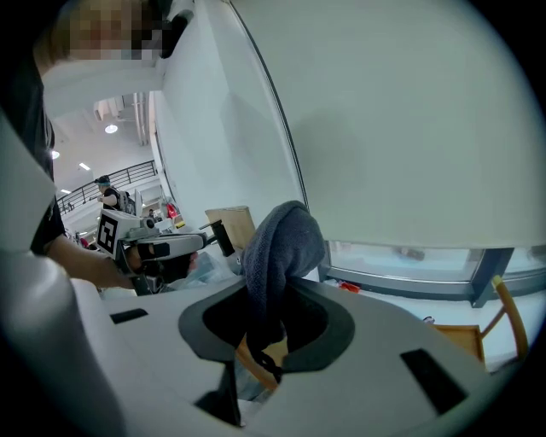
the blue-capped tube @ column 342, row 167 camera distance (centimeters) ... Can't see any blue-capped tube
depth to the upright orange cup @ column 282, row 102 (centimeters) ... Not in frame
spatial distance the cloth @ column 283, row 244 to the surface at column 367, row 200 (centimeters) ... 43.2
